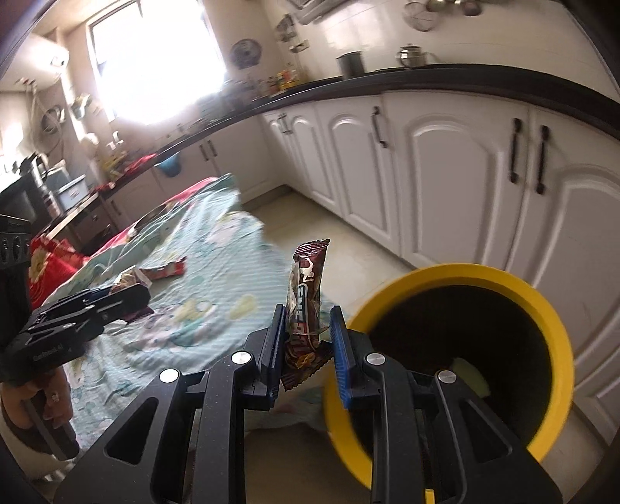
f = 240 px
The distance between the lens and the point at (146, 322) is 26.4 centimeters.
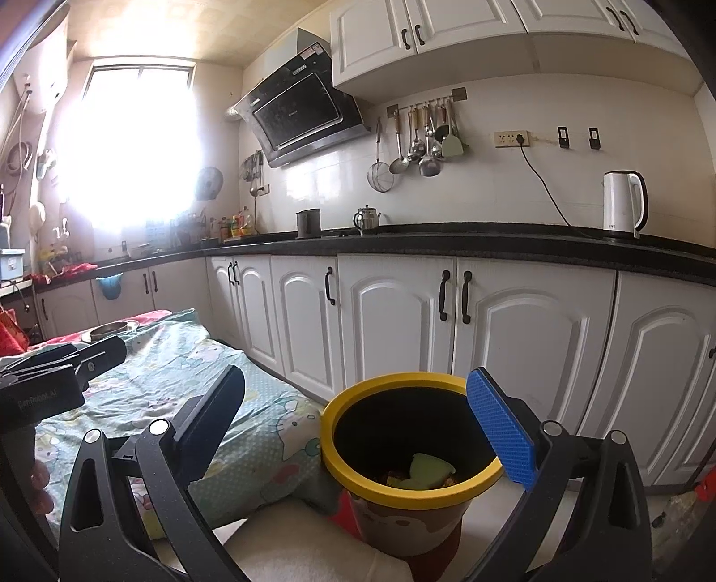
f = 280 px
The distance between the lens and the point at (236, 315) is 150.2 centimeters.
